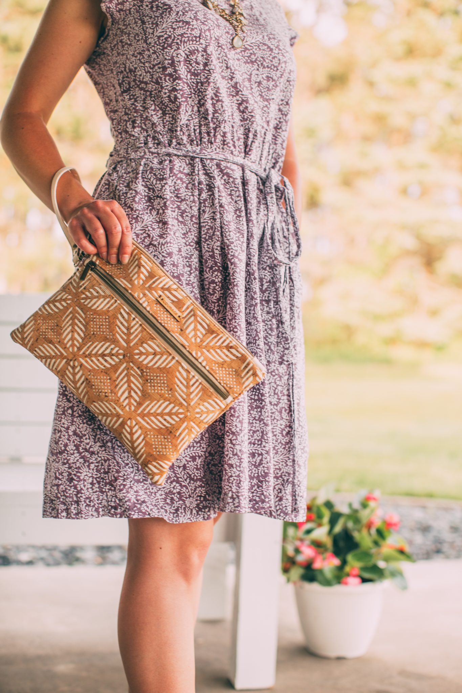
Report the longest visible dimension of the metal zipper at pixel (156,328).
Tip to tip, the metal zipper at pixel (156,328) measures about 0.30 m.
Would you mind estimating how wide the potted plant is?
The potted plant measures 0.33 m across.
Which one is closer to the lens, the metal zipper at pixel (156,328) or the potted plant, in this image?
Of the metal zipper at pixel (156,328) and the potted plant, the shallower in depth is the metal zipper.
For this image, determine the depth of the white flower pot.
Judging by eye, the white flower pot is 2.75 m from the camera.
